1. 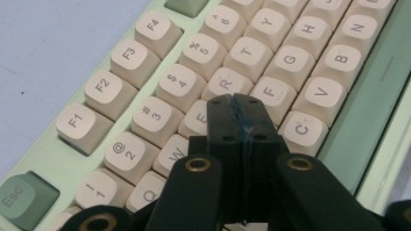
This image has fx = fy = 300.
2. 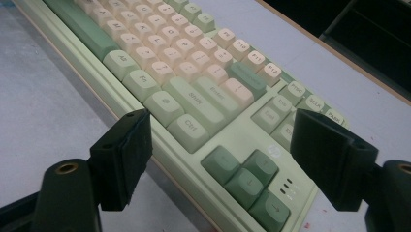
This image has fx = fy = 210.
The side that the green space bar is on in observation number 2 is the left.
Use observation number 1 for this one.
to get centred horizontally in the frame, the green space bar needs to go left.
